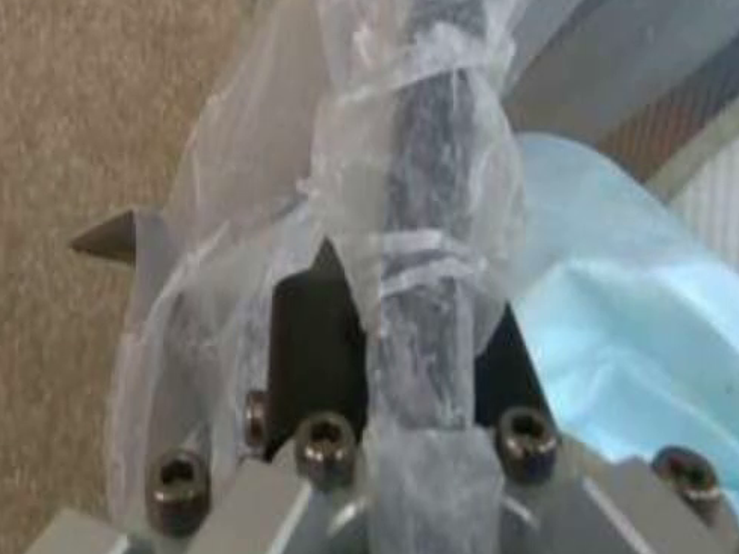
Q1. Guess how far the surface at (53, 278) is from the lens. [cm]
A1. 35.0

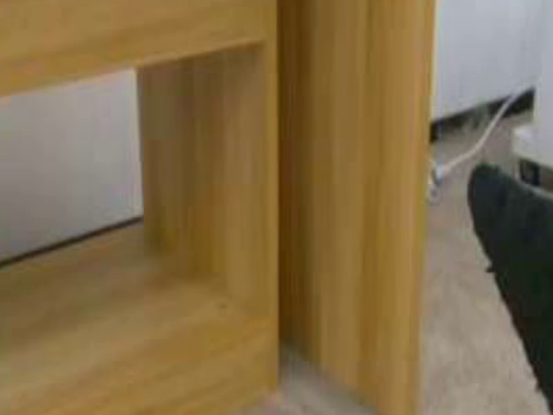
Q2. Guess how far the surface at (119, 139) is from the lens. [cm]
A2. 127.2

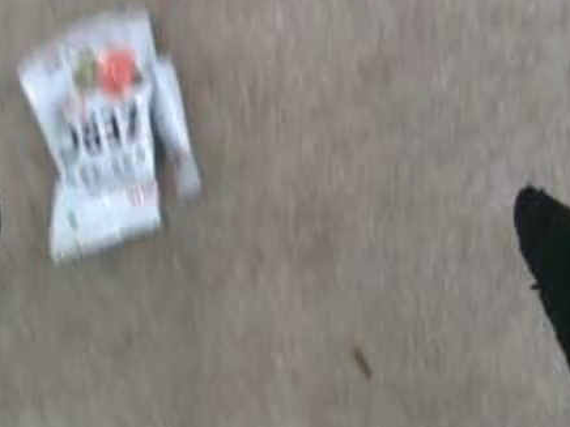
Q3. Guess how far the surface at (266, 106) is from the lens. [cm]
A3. 28.3

